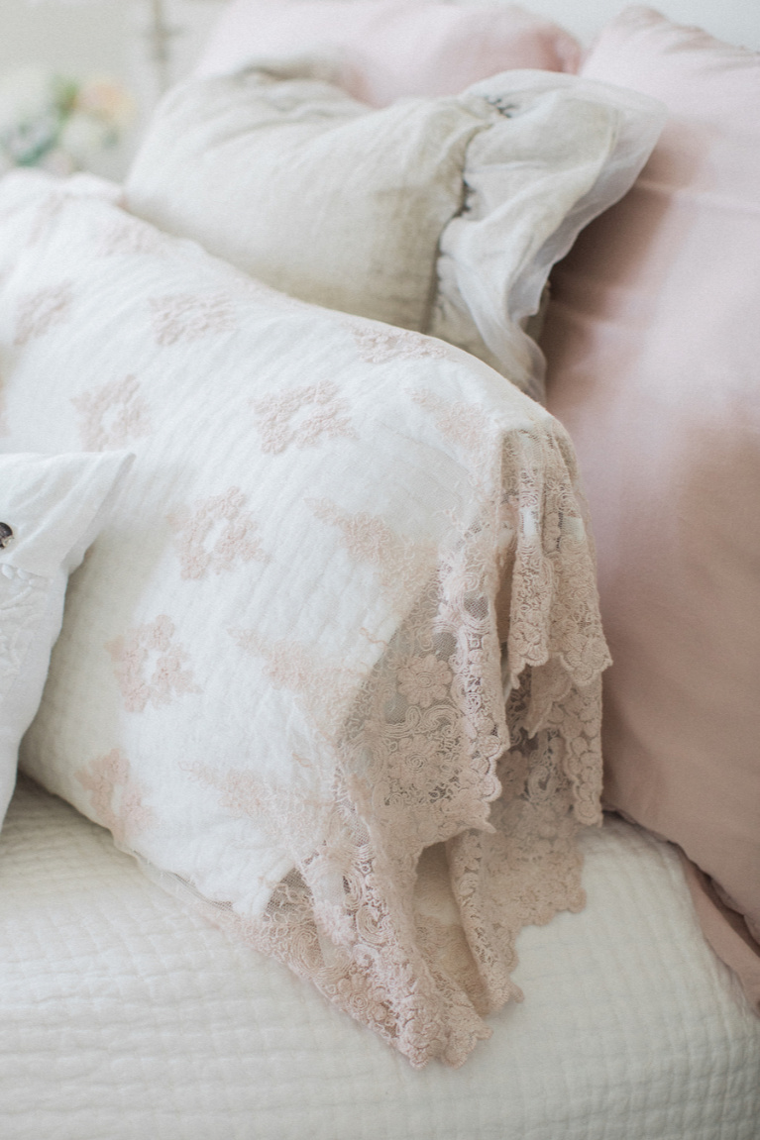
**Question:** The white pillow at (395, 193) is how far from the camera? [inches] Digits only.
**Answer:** 43.7

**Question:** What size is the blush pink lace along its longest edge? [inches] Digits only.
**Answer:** 18.0

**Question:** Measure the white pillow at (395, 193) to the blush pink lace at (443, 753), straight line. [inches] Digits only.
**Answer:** 20.7

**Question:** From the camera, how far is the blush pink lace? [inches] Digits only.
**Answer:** 35.0

